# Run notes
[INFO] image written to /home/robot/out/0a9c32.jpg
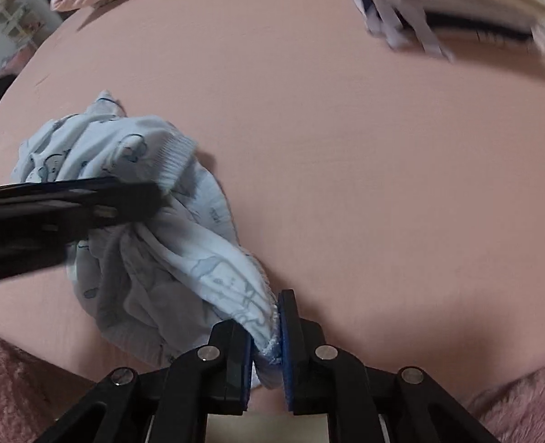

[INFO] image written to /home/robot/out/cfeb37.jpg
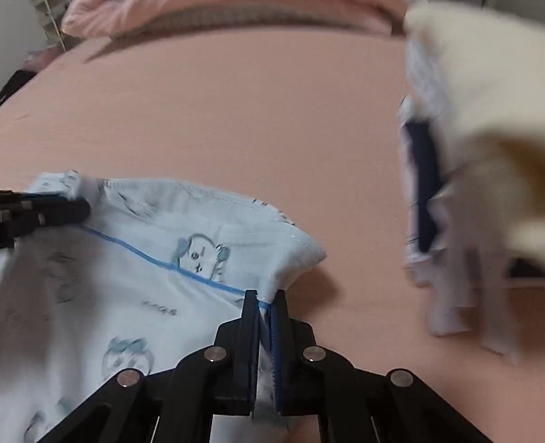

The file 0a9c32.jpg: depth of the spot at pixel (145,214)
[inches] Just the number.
4.8
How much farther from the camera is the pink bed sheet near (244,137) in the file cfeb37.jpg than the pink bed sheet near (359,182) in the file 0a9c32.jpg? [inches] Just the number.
1.0
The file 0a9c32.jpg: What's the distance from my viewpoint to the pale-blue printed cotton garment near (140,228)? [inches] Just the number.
5.0
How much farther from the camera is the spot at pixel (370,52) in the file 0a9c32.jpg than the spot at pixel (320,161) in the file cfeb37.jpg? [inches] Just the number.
1.3
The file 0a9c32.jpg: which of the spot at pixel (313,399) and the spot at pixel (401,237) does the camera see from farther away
spot at pixel (401,237)
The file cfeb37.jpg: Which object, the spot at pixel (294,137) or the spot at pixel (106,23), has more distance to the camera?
spot at pixel (106,23)
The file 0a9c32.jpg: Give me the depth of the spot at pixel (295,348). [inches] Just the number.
3.2
